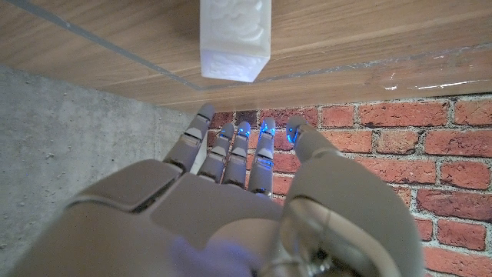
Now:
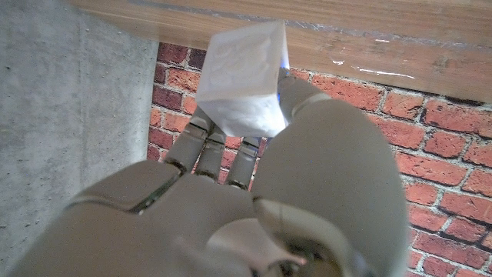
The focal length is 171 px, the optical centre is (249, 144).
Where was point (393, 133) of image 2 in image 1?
[481, 144]
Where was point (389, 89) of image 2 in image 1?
[455, 99]
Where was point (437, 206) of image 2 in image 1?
out of view
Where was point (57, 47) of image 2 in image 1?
[141, 136]
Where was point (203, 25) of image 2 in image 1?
[253, 90]
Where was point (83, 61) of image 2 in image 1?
[157, 143]
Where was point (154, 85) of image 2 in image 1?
[207, 149]
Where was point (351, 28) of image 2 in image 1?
[408, 55]
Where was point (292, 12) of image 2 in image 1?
[344, 59]
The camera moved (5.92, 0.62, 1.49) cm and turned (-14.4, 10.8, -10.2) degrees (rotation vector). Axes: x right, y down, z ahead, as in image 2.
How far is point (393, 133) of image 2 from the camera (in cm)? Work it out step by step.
Match in image 1: (481, 144)
Lens distortion: small
Corrected for the turn = (481, 144) rotated by (14.4, -10.8, 10.2) degrees = (409, 136)
Parallax in x = 409 - 393 = 16 px
Pixels from centre = 409 - 249 = 160 px
Depth = (focal length · move right - pixels from centre · move ahead) / parallax = (171 · 5.92 - 160 · 1.49) / 16 = (1012.32 - 238.4) / 16 = 773.92 / 16 = 48.4 cm
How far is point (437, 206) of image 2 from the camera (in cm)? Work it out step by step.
Match in image 1: out of view, so can't triangulate
Depth by eye ≈ 49.6 cm
